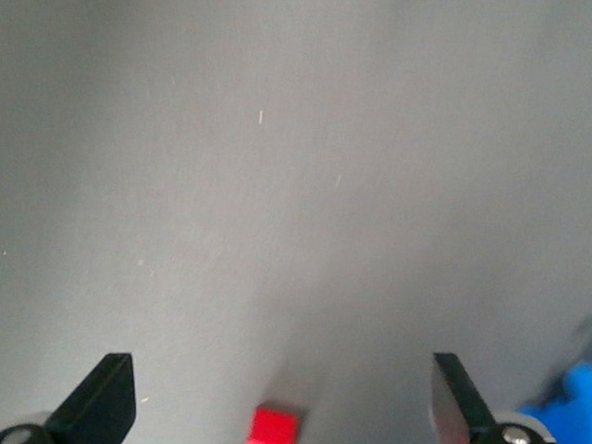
distance from camera to the red cube at (273, 443): 15.9 in
estimated depth of pixel (511, 357): 15.5 in
measured distance the red cube at (273, 443) to pixel (238, 169): 8.5 in
